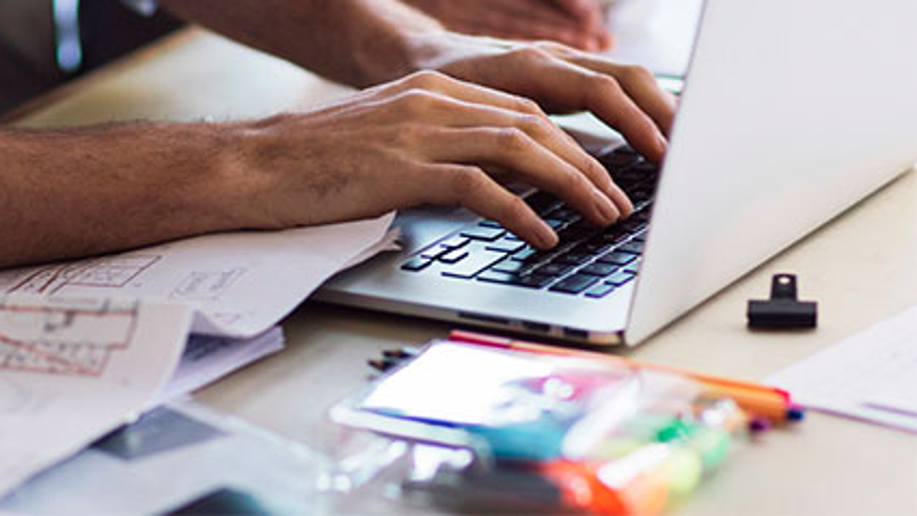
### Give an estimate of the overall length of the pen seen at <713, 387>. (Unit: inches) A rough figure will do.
approx. 6 inches

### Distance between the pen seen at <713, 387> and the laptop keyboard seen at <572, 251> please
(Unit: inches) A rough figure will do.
approx. 6 inches

